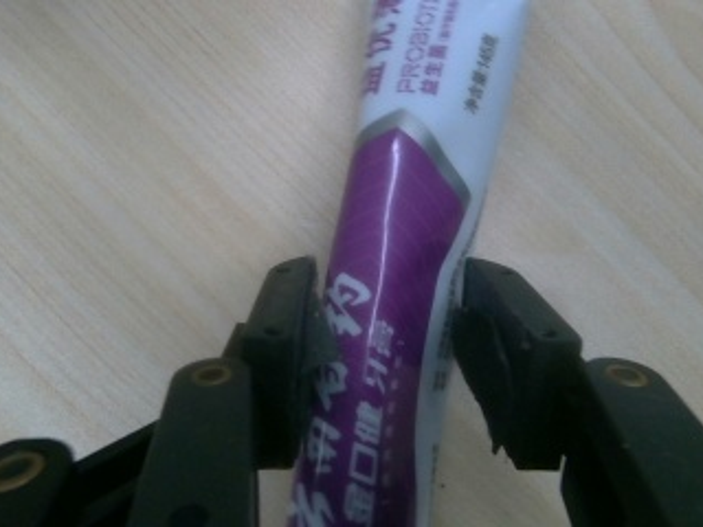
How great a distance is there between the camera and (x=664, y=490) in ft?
0.16

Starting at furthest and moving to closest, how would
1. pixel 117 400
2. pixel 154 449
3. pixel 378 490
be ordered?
pixel 117 400
pixel 378 490
pixel 154 449

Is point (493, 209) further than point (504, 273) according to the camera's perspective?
Yes

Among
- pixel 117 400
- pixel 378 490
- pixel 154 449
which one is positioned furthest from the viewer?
pixel 117 400

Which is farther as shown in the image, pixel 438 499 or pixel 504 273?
pixel 438 499

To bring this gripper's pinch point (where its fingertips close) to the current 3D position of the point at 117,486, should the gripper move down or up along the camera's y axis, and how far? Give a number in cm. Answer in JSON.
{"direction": "down", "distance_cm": 2.3}

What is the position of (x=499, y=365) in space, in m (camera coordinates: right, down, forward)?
(0.024, 0.017, 0.079)

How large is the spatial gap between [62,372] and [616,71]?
6.43 inches

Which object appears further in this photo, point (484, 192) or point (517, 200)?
point (517, 200)

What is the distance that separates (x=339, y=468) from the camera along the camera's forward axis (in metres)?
0.08

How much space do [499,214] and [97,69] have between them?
4.33 inches

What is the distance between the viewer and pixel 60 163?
119mm

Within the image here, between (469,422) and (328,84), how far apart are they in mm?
94

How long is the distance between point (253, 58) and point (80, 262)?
68 mm

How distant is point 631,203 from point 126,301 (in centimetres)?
13.3

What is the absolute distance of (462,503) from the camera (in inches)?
4.74

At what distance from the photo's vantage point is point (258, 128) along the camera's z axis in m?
0.12

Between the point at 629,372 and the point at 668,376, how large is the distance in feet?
0.24

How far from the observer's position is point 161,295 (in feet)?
0.39

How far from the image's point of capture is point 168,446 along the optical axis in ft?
0.17

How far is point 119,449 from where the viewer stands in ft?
0.21

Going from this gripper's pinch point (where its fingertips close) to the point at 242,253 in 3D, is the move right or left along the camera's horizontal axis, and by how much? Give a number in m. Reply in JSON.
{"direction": "left", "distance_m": 0.035}

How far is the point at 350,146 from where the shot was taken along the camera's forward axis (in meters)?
0.12

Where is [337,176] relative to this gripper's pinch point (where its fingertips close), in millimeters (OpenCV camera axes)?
(-11, -29, 10)

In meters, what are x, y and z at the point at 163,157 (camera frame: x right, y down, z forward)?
(-0.048, -0.027, 0.121)

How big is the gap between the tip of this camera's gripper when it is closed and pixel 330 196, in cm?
2.8

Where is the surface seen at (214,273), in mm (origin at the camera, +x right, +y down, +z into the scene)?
(-35, 2, 120)
